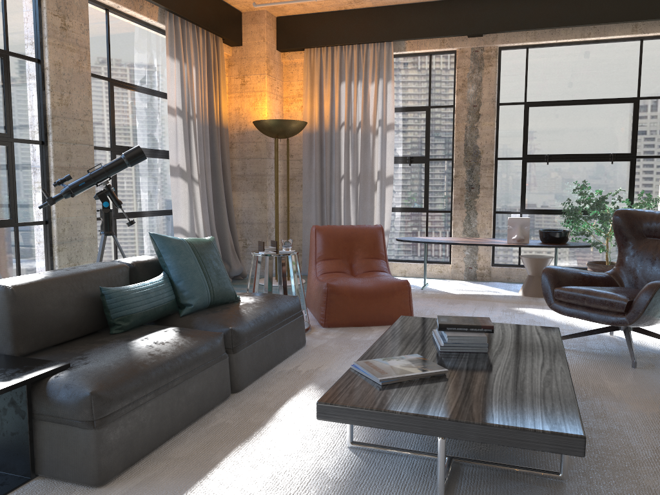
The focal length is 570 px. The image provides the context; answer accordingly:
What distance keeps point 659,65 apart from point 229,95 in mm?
4842

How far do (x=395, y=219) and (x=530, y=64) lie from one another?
235 centimetres

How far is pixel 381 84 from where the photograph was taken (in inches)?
270

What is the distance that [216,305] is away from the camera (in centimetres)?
338

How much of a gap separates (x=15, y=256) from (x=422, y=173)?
14.8 feet

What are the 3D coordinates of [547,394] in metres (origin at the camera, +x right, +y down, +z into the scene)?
(0.82, 0.55, 2.16)

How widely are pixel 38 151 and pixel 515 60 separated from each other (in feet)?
16.5

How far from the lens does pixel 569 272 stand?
3.99 meters

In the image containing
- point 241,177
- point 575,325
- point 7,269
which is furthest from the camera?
point 241,177

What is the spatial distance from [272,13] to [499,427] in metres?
6.28

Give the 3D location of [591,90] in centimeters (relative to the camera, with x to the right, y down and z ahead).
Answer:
(288, -173, 629)

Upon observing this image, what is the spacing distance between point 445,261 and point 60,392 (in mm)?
5464

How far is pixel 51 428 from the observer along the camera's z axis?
211cm

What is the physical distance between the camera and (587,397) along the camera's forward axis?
299 centimetres

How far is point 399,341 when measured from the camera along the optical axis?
288cm

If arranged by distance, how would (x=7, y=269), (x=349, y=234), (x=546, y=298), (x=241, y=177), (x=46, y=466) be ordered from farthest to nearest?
(x=241, y=177) > (x=349, y=234) > (x=7, y=269) > (x=546, y=298) > (x=46, y=466)

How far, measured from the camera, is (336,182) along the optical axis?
23.0 ft

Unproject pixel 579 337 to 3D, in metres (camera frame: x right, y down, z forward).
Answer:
(1.83, 0.66, 4.18)

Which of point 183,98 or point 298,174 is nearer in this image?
point 183,98

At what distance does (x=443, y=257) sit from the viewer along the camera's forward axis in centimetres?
700

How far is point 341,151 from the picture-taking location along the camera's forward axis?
23.1 feet

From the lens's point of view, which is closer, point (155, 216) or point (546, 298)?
point (546, 298)
